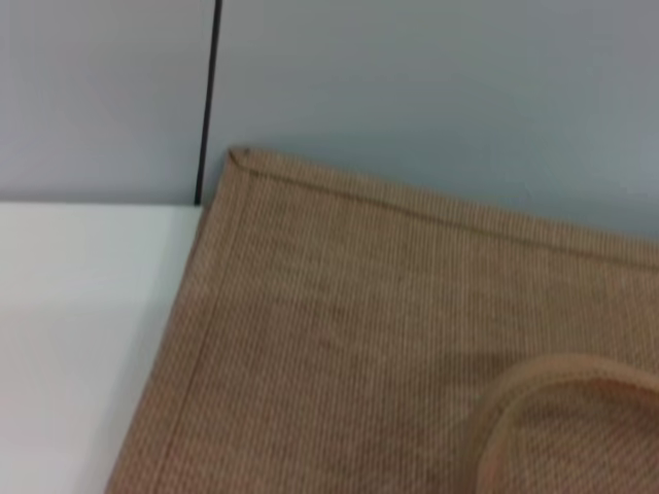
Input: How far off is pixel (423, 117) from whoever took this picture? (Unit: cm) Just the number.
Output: 29.2
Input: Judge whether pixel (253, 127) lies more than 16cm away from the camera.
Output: Yep
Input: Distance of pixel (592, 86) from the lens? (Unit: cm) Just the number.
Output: 28.6
